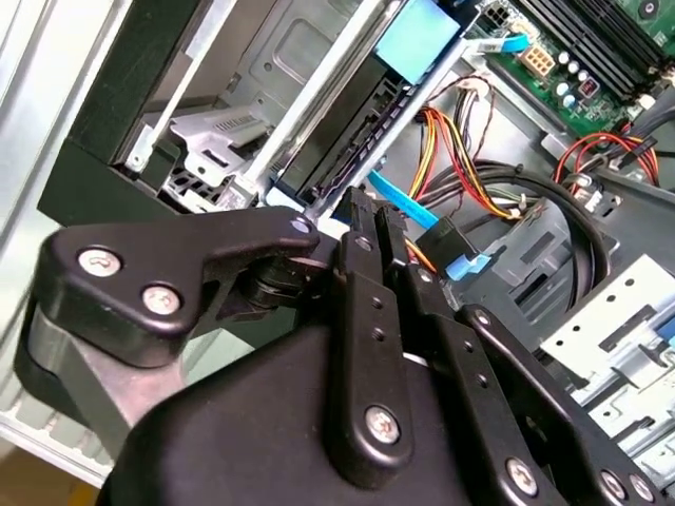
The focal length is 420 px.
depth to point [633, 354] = 195 mm
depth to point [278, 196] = 176 mm
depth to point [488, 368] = 91 mm
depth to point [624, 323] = 190 mm
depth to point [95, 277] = 65 mm
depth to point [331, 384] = 72 mm
